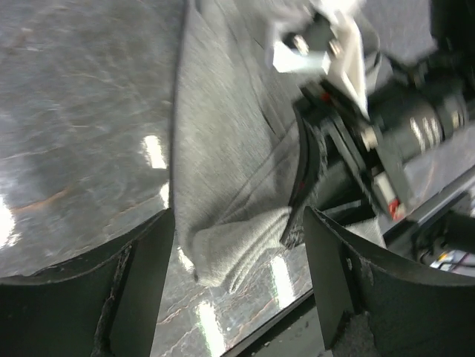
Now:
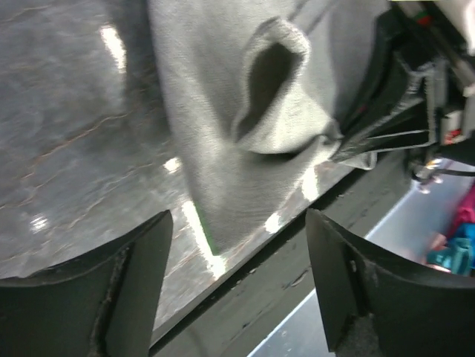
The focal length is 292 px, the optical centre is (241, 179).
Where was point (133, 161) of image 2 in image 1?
[176, 224]
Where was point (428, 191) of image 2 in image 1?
hidden
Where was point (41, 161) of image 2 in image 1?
[118, 216]
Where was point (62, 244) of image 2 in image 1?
hidden
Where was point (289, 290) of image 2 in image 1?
out of view
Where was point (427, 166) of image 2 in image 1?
[437, 257]
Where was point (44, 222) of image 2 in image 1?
hidden
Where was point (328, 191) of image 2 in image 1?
hidden
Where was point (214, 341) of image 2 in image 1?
out of view
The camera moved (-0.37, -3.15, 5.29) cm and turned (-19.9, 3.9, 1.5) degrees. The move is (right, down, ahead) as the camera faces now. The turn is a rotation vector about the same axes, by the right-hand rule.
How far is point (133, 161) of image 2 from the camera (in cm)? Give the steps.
Match in image 1: (176, 224)
Lens distortion: small
Corrected for the turn = (176, 224) rotated by (19.9, -3.9, -1.5) degrees = (154, 123)
Parallax in y = 123 − 161 = -38 px
Pixels from centre = 123 − 179 = -56 px
Depth = (focal length × move down − pixels from centre × move ahead) / parallax = (292 × (-3.15) − (-56) × 5.29) / (-38) = (-919.8 − (-296.24)) / (-38) = -623.56 / (-38) = 16.4 cm
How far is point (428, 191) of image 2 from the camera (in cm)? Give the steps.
Match in image 1: hidden, so can't triangulate
Estimated depth ≈ 52.5 cm
